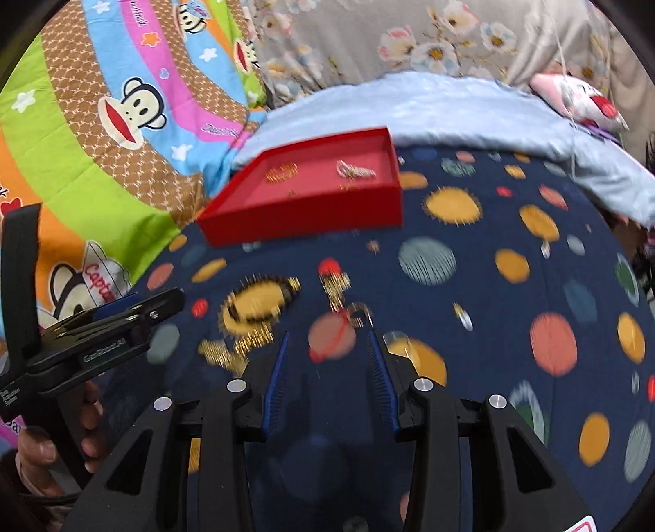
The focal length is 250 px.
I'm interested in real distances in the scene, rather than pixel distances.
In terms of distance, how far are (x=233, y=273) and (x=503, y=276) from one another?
0.263 m

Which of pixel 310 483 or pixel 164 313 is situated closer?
pixel 310 483

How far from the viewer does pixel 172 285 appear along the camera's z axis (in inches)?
11.05

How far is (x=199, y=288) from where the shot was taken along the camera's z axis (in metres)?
0.258

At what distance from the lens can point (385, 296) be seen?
197mm

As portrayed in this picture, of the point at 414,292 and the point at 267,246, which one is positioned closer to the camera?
the point at 414,292

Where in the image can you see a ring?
(360, 310)

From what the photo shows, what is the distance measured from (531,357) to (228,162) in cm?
60.0

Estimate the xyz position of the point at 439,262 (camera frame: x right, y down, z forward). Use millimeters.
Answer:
(95, -11, 203)

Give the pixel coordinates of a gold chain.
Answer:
(337, 288)

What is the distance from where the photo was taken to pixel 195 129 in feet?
1.725

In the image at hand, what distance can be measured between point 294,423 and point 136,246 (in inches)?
14.98

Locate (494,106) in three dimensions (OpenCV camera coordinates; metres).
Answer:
(0.498, -0.508, 0.510)

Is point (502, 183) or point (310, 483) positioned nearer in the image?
point (310, 483)

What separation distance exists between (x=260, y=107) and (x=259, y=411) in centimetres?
106.8

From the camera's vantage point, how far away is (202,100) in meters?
0.566

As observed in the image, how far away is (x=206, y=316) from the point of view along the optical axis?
0.228 meters

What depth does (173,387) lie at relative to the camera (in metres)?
0.175

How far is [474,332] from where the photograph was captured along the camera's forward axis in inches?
6.04
